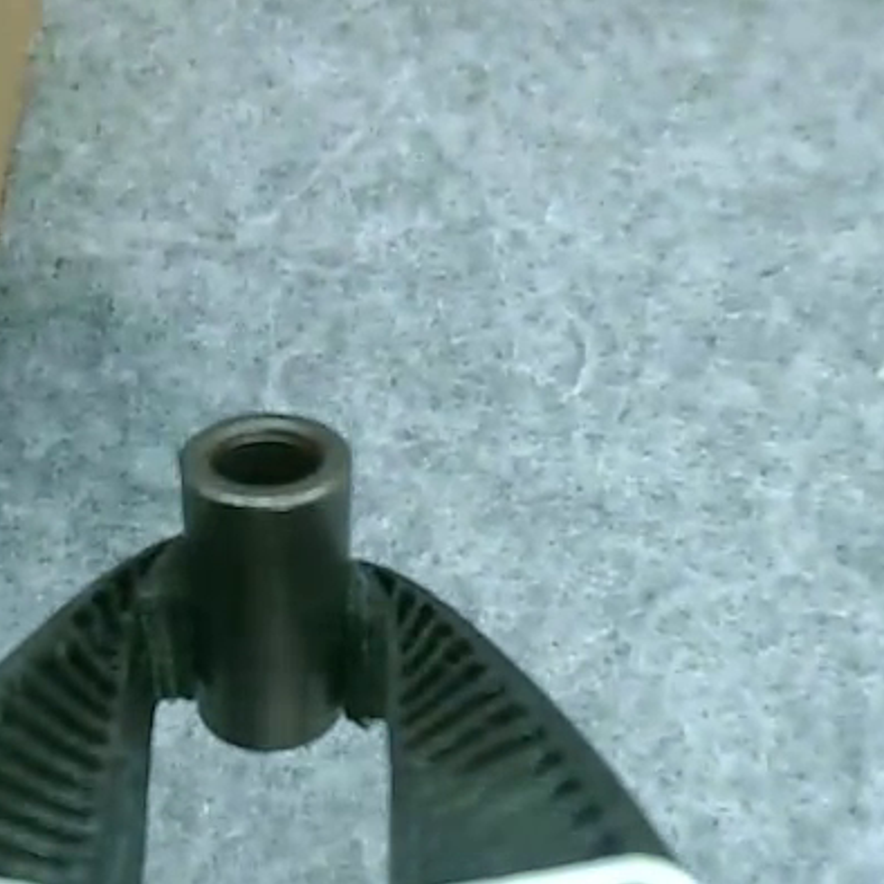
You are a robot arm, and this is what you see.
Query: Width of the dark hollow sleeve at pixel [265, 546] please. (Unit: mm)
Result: 18 mm
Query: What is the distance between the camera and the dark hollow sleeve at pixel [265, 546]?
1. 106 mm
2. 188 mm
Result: 1
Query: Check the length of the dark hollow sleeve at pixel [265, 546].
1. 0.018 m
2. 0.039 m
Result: 2
